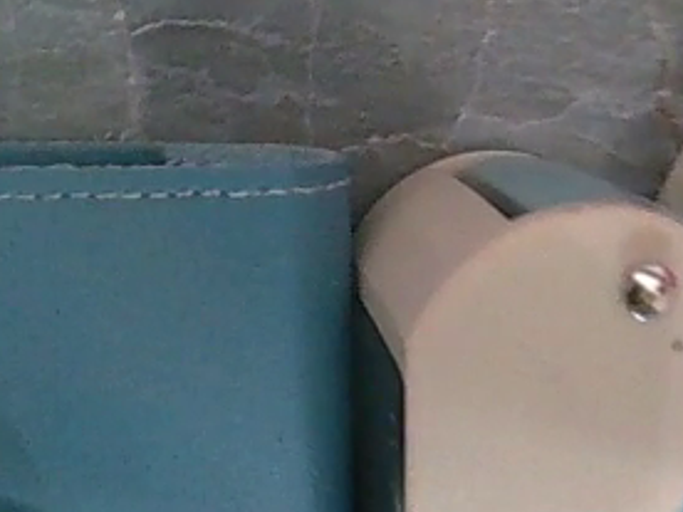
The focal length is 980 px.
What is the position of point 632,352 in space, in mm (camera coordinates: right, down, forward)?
(31, 10, 101)

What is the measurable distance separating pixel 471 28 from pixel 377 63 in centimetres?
1.3

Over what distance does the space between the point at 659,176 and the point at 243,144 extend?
0.06 metres

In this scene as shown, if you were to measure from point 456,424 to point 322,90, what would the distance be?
52 millimetres

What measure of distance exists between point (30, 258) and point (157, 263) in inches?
0.55

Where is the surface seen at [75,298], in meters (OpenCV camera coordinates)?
(-0.031, 0.005, 0.117)

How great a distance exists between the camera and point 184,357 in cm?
11.8

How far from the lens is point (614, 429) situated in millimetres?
103

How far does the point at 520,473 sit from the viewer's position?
0.338 feet

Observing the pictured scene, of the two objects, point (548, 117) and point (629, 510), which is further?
point (548, 117)

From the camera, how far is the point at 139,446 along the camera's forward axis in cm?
12.2

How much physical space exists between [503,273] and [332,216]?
0.085 feet

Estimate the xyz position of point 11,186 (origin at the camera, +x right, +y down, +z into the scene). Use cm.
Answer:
(-3.6, -0.7, 11.4)

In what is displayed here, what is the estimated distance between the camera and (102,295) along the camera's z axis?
4.59 inches

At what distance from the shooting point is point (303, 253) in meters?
0.12

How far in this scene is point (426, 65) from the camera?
132mm

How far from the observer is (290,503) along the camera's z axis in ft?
0.41

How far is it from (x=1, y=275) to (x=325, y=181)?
39mm

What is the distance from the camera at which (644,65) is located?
0.442 feet

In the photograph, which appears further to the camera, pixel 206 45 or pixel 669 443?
pixel 206 45
